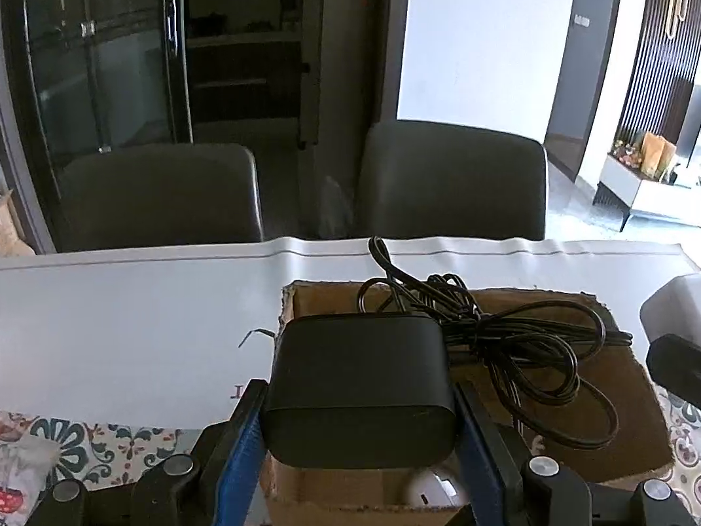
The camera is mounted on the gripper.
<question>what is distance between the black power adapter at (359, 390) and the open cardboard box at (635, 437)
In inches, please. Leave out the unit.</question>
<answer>8.6</answer>
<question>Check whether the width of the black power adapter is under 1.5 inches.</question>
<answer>No</answer>
